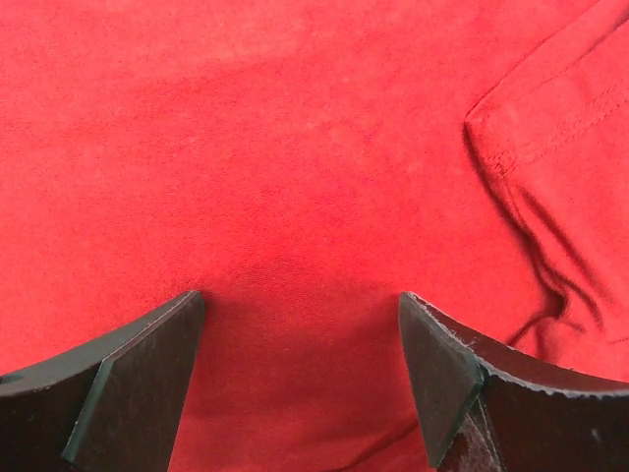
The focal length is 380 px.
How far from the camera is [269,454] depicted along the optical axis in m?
0.150

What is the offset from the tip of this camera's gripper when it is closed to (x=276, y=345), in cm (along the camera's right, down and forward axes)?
(-0.9, 1.7, 0.2)

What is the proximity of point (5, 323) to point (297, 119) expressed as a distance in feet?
0.430

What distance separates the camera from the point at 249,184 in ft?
0.491

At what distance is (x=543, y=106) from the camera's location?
0.510ft

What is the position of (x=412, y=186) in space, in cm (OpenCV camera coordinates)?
(3.7, -2.2, 15.7)

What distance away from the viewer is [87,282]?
0.464 ft

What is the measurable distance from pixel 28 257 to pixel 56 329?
0.093 feet

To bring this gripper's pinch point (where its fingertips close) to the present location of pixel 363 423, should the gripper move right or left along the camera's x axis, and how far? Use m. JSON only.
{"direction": "right", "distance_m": 0.025}

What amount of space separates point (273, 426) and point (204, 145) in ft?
0.371

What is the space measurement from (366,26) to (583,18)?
0.309 feet

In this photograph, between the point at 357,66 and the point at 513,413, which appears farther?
the point at 357,66

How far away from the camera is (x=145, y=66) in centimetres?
14.2

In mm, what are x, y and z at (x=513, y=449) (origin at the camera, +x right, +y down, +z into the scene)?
(33, 36, 65)

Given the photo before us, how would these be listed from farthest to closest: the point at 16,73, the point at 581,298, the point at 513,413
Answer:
the point at 581,298, the point at 16,73, the point at 513,413

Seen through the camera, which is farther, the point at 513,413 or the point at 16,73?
the point at 16,73

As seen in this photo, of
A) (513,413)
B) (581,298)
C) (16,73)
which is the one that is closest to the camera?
(513,413)

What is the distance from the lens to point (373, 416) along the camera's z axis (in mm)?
153

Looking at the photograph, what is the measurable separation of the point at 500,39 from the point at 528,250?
9.1 centimetres

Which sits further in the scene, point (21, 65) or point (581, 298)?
point (581, 298)

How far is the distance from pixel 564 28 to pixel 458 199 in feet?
0.284

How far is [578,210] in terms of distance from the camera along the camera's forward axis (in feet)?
0.507

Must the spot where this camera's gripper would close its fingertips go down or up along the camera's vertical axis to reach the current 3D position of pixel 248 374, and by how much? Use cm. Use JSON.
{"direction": "down", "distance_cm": 2.8}

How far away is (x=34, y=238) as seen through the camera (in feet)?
0.455

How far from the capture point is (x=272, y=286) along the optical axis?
15.0cm

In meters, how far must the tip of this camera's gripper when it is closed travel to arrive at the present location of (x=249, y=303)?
0.020

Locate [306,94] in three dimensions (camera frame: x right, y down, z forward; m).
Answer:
(-0.006, -0.057, 0.152)
